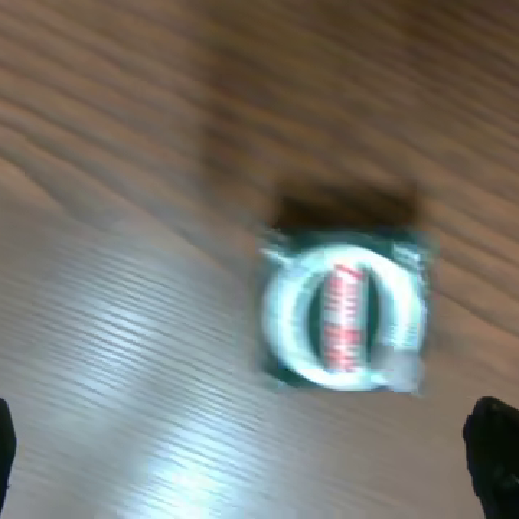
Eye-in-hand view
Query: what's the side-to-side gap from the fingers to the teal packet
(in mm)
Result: Right by 42 millimeters.
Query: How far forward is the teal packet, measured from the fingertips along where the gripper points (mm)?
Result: 85 millimeters.
